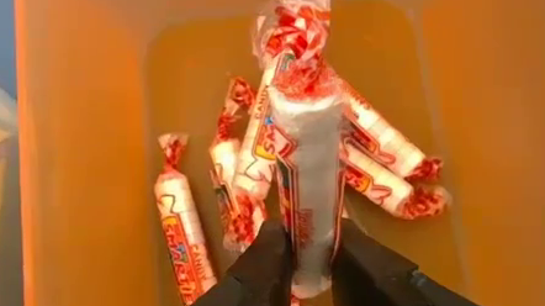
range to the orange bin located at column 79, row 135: 11 centimetres
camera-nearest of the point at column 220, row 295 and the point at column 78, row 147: the point at column 220, row 295
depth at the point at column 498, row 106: 12 centimetres
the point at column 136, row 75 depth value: 15 centimetres
